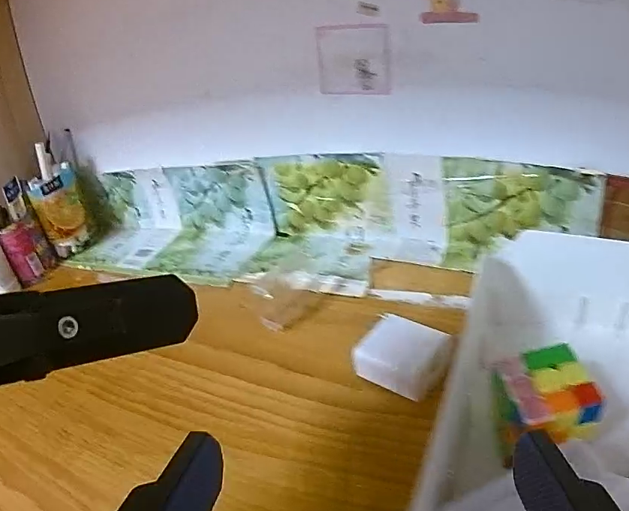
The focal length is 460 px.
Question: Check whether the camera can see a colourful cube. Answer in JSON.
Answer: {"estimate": true}

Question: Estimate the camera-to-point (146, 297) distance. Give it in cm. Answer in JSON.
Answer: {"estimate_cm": 11.4}

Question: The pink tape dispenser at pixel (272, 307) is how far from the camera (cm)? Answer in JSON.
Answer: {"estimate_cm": null}

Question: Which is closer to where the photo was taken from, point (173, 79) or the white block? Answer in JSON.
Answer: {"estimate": "white block"}

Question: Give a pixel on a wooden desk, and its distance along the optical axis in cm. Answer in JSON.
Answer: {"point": [288, 459], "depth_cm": 29.9}

